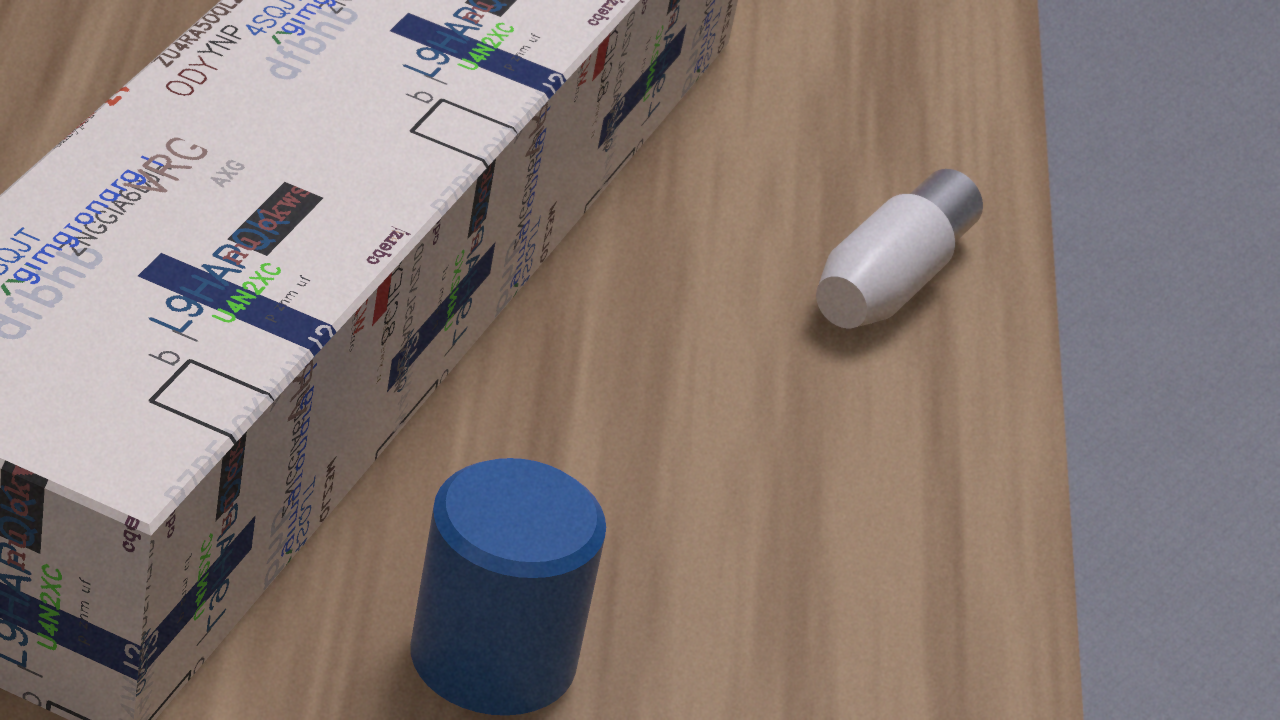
Judge whether the plug at column 897, row 250 lies more than 80 cm away from the camera.
No
Please compare point column 466, row 360 and the cylinder at column 506, row 586 and say which is nearer to the camera.
The cylinder at column 506, row 586
Of point column 623, row 187 and point column 1221, row 614, which sits deeper in the scene?
Point column 1221, row 614
Which lies at the greater depth: point column 246, row 478 or point column 88, row 74?
Point column 88, row 74
